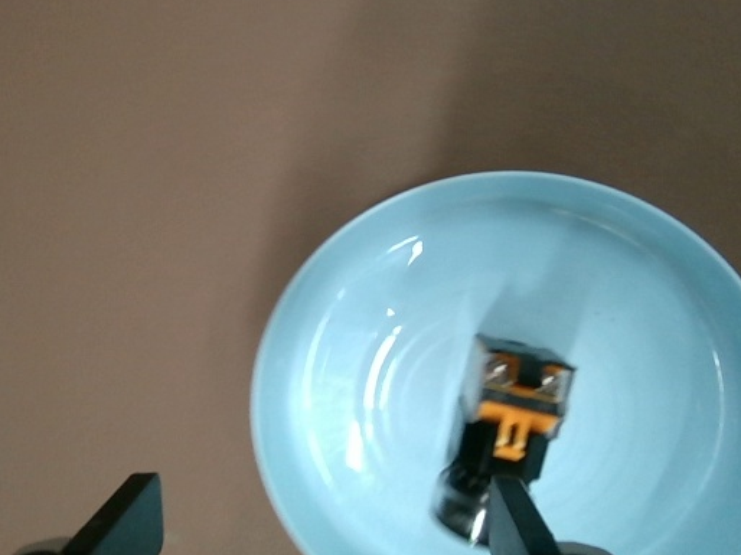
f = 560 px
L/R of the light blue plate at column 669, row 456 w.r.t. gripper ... right
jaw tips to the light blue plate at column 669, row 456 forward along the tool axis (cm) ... 3.5
